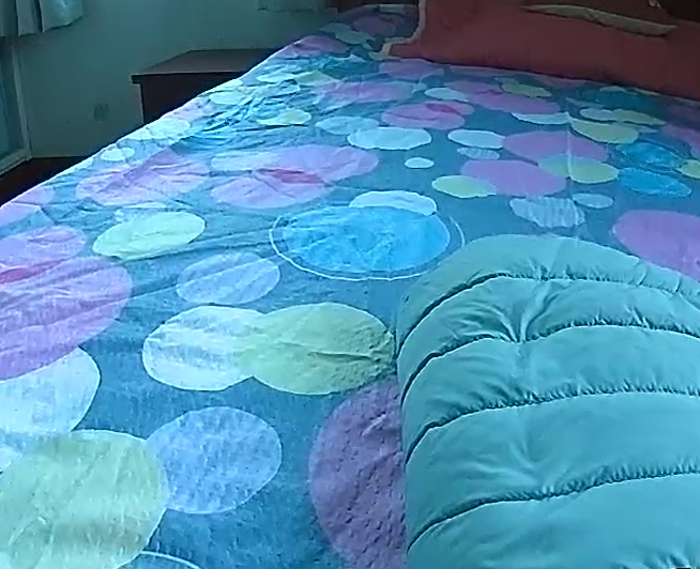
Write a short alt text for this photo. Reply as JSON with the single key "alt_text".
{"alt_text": "A puffy teal quilted item lying on a bed with a colourful circle-patterned sheet"}
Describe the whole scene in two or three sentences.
A bed is covered with a blue-grey sheet printed with pink, yellow, white and blue circles. A puffy teal quilted item lies on it at the lower right, and there is something red at the head of the bed. A dark bedside table and part of a curtain are visible in the background at the left.
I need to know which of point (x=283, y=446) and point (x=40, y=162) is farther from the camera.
Point (x=40, y=162).
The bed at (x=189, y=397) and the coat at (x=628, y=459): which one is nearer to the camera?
The coat.
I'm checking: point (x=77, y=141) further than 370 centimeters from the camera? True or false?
False.
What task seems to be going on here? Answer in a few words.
Possibly folding or handling padded clothing
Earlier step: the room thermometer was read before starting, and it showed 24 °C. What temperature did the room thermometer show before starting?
The room thermometer showed 24 °C.
